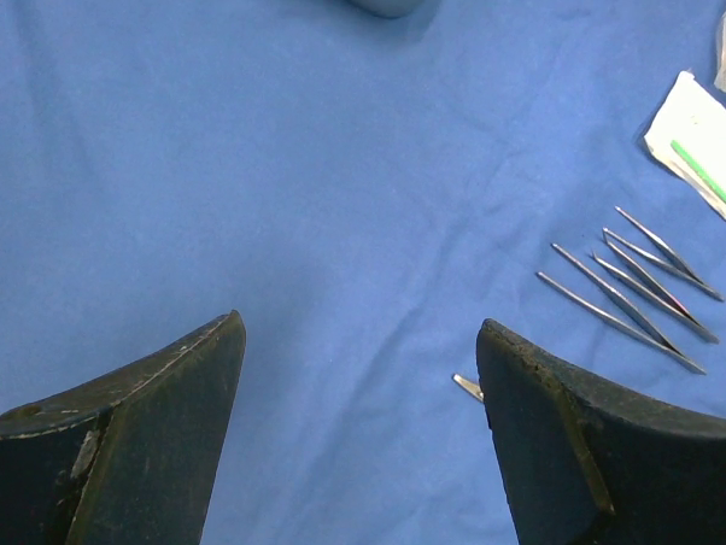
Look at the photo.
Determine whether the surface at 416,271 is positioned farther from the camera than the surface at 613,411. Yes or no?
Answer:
Yes.
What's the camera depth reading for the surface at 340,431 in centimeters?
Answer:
24.6 cm.
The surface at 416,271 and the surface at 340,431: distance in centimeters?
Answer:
9.3 cm.
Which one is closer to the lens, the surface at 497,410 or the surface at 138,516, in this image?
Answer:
The surface at 138,516.
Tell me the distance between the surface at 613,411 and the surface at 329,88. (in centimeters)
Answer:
21.3 cm.
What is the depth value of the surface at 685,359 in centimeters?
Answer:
29.8 cm.
